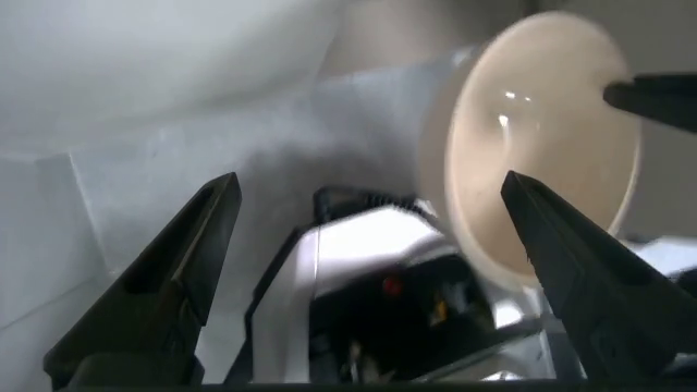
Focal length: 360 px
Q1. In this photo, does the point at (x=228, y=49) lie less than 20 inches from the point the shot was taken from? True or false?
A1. True.

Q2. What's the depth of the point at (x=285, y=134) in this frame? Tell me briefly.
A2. Close to 28.5 inches.

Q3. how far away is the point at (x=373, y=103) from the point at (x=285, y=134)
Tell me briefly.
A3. roughly 7.9 inches

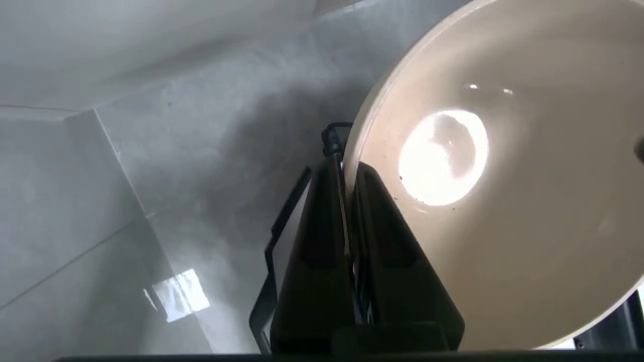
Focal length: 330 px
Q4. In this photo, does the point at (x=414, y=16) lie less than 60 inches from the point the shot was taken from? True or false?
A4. True.

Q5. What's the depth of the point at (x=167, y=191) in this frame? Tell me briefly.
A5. Close to 26.7 inches.

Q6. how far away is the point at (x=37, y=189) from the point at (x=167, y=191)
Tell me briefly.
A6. roughly 9.5 inches

